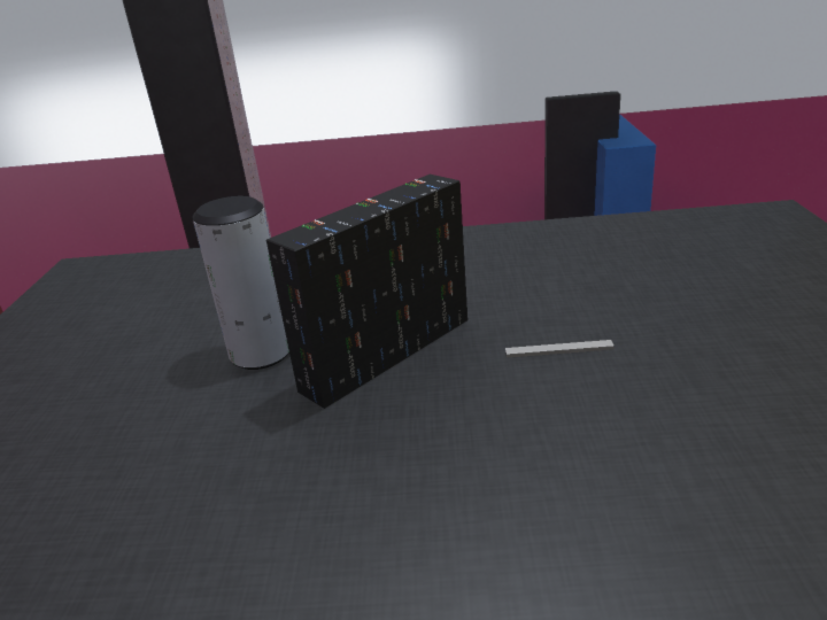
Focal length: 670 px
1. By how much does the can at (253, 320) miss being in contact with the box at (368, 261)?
1.8 inches
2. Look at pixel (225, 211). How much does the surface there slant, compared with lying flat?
2°
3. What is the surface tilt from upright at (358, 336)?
0°
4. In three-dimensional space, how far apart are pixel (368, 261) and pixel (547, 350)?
6.4 inches
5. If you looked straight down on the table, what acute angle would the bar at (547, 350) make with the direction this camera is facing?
88°
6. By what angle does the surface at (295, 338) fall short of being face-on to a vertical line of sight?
90°
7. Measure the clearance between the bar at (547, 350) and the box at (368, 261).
2.2 inches
